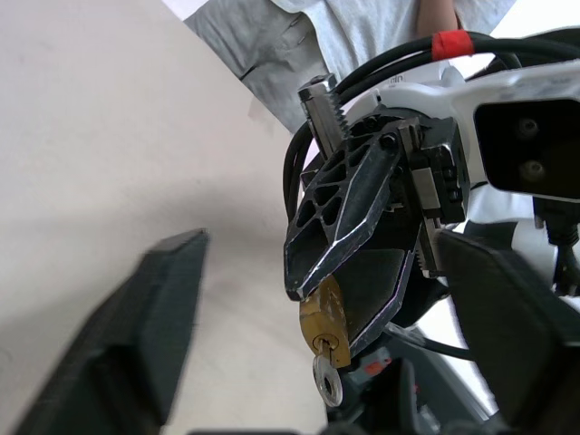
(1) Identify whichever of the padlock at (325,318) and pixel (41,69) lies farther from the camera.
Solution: Pixel (41,69).
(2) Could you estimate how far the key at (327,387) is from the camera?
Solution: 0.109 metres.
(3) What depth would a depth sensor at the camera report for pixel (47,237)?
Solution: 0.169 metres.
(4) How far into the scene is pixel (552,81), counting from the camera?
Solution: 0.119 metres.
